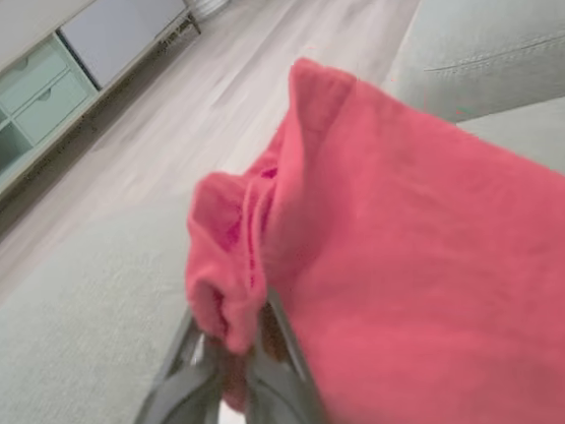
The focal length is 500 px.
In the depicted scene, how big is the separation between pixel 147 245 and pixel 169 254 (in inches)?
1.74

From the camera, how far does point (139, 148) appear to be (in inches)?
77.05

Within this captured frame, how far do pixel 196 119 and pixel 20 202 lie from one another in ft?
3.259

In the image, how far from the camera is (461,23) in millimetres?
533

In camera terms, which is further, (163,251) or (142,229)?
(142,229)

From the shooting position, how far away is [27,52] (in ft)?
6.783

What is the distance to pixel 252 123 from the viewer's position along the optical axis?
1587mm

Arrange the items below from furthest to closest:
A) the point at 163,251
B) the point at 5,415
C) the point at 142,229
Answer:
1. the point at 142,229
2. the point at 163,251
3. the point at 5,415

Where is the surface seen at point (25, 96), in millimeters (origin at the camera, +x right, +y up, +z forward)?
(-1082, 492, 2061)

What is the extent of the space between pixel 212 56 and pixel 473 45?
6.981 feet

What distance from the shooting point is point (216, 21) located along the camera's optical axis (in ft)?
10.227

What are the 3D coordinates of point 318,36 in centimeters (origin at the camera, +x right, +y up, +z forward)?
(12.6, 63.8, 192.0)

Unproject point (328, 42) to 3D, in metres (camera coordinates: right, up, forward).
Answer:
(0.154, 0.583, 1.820)

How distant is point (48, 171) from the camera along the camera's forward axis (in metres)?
2.402

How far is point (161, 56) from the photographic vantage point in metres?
3.164

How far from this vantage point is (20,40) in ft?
8.030

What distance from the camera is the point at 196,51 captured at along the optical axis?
9.138ft

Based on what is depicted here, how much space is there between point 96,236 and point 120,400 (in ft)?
0.917

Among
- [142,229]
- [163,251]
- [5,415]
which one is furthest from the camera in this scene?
[142,229]

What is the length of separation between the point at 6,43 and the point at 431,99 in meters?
2.475

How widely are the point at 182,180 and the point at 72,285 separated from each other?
3.518 ft

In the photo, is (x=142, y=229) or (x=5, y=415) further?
(x=142, y=229)
